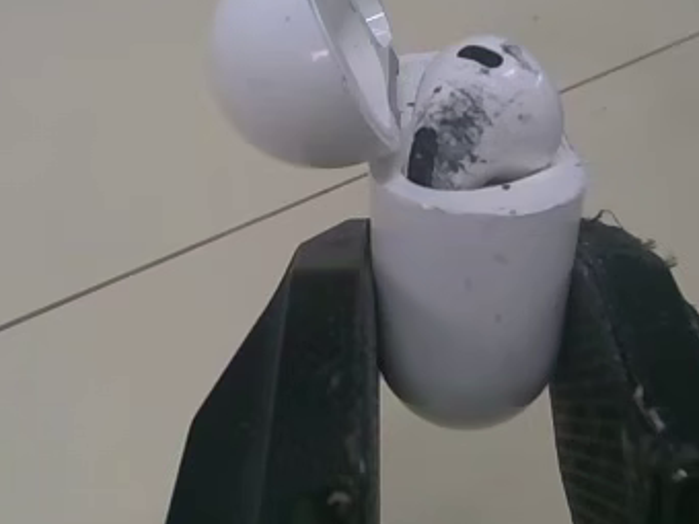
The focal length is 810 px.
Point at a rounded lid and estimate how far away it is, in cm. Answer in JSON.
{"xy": [303, 62], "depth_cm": 6.6}
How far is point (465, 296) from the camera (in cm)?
7.2
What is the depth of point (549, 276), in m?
0.073
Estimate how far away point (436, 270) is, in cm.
7.2
